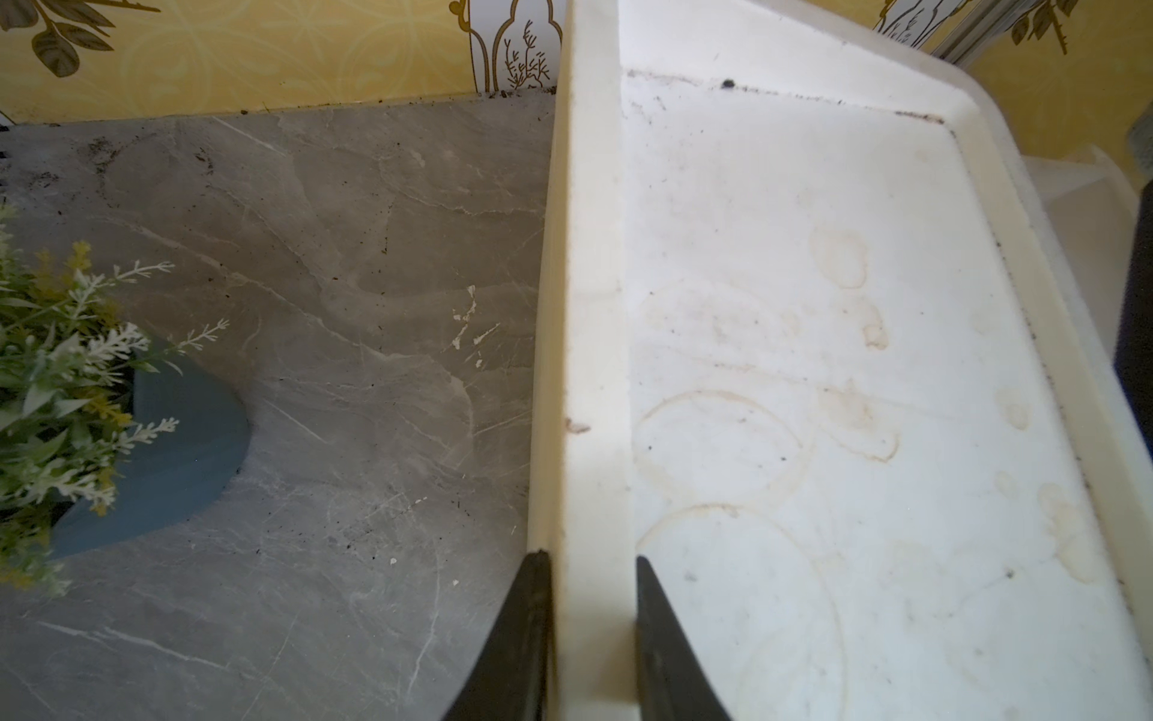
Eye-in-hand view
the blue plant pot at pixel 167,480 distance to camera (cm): 23.2
